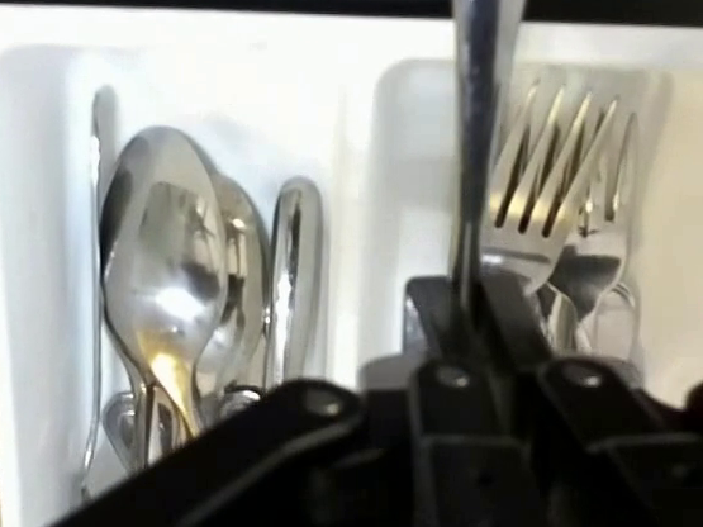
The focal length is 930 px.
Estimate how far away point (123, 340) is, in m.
0.274
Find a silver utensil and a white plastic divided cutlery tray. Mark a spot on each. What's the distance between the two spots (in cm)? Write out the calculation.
Silver utensil: pixel (160, 209), depth ≈ 26.5 cm
White plastic divided cutlery tray: pixel (312, 95), depth ≈ 25.7 cm
Gap in the image plane ≈ 5.3 cm
Depth gap = 26.5 - 25.7 = 0.8 cm
Straight-line distance = √(gap in the image plane² + depth gap²) = √(5.3² + 0.8²) = 5.4 cm
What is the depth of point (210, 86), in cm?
25.9
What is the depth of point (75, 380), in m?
0.279
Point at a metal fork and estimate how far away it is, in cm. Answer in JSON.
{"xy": [554, 131], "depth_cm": 25.3}
